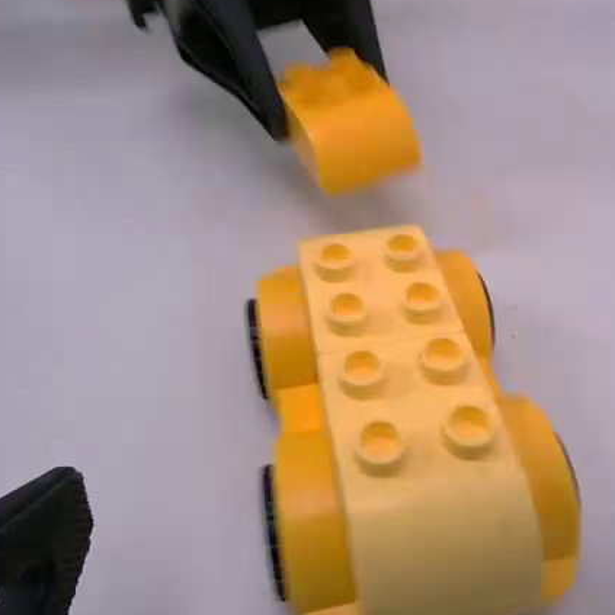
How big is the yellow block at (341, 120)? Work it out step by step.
Physical span ~ 3.6 cm
Edges: (291, 139), (400, 100)
Span in the image = sqrt((400 - 291)**2 + (139 - 100)**2) = 116 px
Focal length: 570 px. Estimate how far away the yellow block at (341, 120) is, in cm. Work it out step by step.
Depth = focal length * physical span / span in the image = 570 * 3.6 / 116 = 17.7 cm
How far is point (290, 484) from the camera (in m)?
0.104
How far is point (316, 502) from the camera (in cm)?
10.1
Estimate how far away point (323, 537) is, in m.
0.099
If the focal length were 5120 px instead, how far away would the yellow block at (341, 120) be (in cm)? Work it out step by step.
Depth = focal length * physical span / span in the image = 5120 * 3.6 / 116 = 158.9 cm
